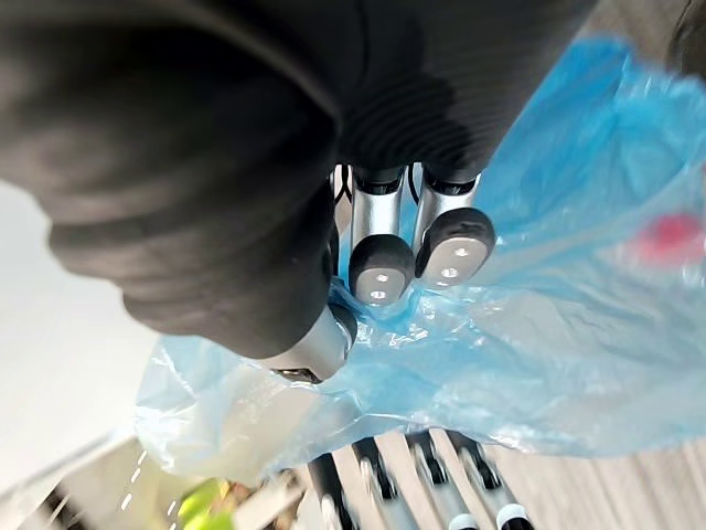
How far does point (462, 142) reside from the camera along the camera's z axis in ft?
0.24

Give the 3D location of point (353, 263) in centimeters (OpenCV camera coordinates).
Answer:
(0.3, -0.5, 10.4)

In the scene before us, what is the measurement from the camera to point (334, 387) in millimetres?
158

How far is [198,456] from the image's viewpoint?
0.426 ft

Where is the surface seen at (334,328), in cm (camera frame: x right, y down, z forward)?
(-0.3, 1.5, 9.7)

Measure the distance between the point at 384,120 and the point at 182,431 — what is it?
128 millimetres

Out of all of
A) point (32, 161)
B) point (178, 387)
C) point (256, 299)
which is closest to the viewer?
point (32, 161)

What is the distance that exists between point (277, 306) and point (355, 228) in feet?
0.20

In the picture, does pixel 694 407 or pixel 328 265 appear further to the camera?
pixel 694 407

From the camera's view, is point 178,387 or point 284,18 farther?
point 178,387

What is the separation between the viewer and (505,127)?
0.07m

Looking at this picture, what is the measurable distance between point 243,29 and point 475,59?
35mm

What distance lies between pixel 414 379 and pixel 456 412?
28mm

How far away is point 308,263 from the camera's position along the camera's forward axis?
6.3 cm

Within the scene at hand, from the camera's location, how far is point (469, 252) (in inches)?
4.02

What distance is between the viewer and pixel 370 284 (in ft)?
0.35

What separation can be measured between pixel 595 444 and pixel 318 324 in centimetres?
19.9

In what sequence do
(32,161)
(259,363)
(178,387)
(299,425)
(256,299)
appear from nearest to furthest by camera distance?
(32,161) < (256,299) < (259,363) < (178,387) < (299,425)

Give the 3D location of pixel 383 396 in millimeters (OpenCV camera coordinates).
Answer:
(19, 59, 164)

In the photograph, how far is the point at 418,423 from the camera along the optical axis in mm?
168

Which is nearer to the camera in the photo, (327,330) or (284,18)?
(284,18)

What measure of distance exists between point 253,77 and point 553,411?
210mm

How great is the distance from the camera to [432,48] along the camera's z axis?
0.154ft
